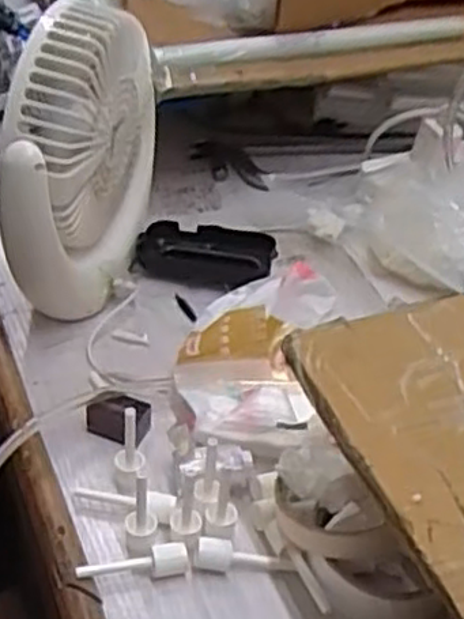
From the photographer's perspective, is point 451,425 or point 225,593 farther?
point 225,593

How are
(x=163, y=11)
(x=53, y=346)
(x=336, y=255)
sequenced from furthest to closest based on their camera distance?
(x=163, y=11) > (x=336, y=255) > (x=53, y=346)

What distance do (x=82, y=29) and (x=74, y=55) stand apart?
0.02 metres

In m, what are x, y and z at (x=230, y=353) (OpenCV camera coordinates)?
(-0.001, 0.030, 0.596)

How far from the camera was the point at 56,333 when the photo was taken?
65.8 centimetres

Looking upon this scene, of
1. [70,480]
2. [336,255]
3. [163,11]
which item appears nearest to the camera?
[70,480]

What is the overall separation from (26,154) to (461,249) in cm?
34.3

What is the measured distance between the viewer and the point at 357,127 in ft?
3.10

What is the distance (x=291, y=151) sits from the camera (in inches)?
35.67

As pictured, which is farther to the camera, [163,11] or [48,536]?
[163,11]

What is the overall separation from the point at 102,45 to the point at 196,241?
214 mm

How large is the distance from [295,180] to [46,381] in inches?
13.08

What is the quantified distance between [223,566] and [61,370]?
0.21 meters

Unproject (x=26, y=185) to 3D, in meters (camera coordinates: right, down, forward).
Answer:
(-0.135, -0.081, 0.568)

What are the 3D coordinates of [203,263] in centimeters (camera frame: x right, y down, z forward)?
(-2.4, -3.8, 72.5)

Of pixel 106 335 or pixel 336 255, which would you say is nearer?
pixel 106 335

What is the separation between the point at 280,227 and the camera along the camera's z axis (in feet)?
2.53

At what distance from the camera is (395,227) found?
2.319ft

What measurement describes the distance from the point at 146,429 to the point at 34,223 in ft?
0.54

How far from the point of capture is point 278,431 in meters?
0.55

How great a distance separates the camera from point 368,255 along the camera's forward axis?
73.7 centimetres

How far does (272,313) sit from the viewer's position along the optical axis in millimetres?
616

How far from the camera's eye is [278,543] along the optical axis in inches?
20.21
